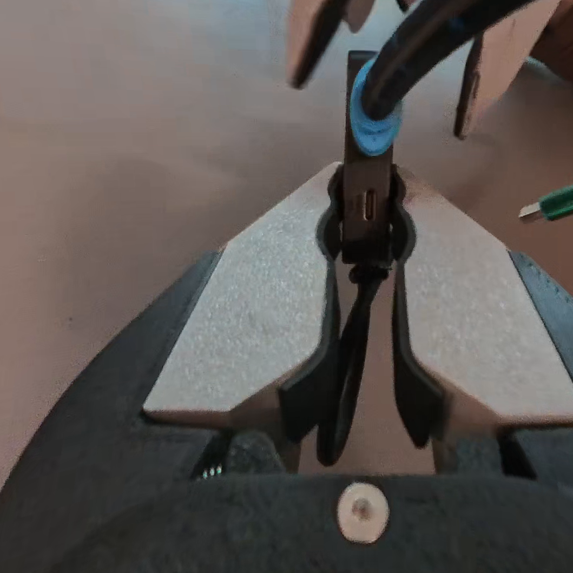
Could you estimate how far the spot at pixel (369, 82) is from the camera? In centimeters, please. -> 7.9 cm
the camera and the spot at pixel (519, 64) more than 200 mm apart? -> No
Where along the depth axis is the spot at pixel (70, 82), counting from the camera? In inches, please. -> 9.6 in
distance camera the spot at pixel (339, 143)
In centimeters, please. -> 23.6 cm
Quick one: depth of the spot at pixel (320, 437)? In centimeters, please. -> 13.5 cm
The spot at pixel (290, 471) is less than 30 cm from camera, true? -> Yes
